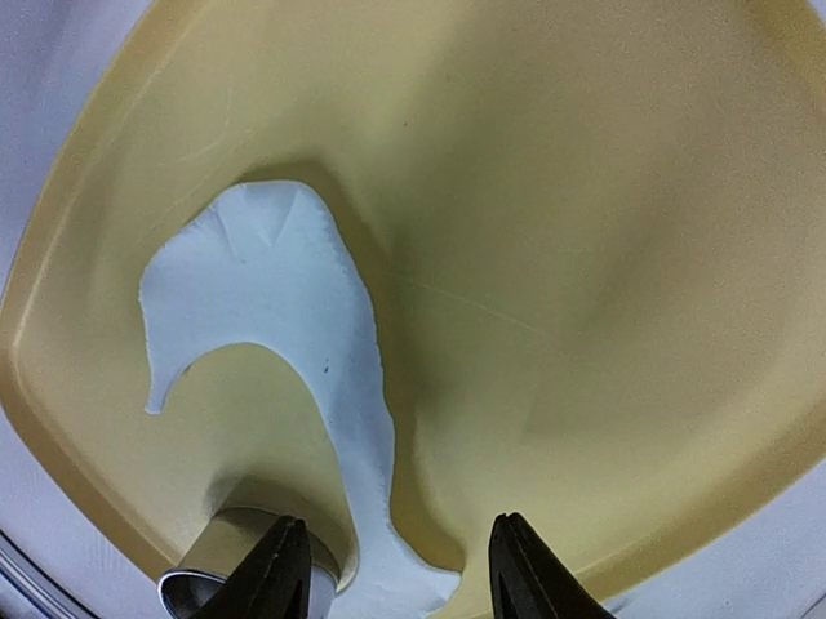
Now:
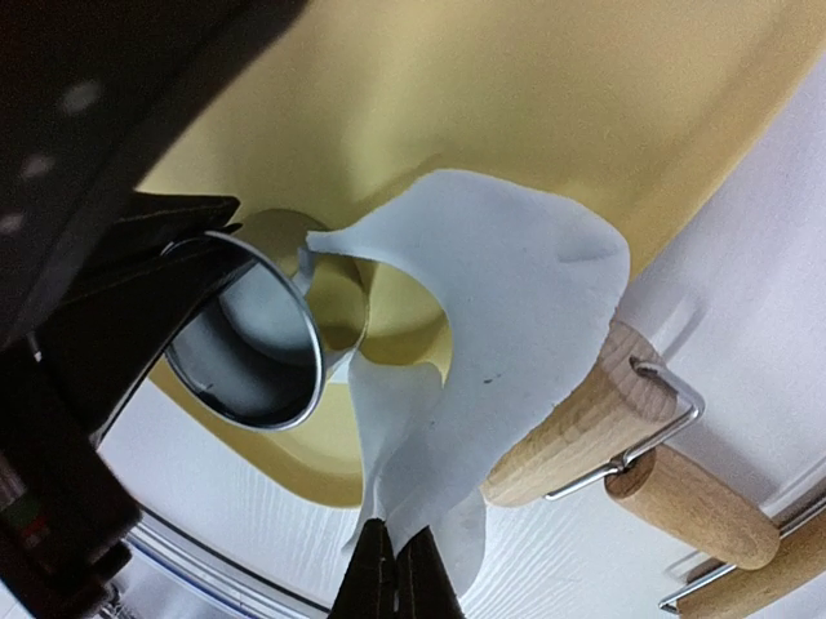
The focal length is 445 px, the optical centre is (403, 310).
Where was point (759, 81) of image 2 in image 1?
[730, 488]
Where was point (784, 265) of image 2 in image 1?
[695, 580]
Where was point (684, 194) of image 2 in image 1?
[639, 561]
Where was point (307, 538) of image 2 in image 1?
out of view
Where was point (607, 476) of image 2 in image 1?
out of view
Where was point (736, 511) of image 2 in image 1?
out of view
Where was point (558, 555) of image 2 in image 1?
out of view
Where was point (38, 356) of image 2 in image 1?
out of view
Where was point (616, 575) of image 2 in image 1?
out of view
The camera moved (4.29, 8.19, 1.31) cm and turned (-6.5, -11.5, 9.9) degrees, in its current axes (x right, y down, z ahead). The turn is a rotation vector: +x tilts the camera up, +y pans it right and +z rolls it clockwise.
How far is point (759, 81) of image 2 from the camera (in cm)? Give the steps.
Same point in image 1: (730, 488)
Lens distortion: too large to triangulate
Depth ≈ 7.5 cm
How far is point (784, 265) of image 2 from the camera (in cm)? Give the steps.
Same point in image 1: (695, 580)
Lens distortion: too large to triangulate
Depth ≈ 9.5 cm
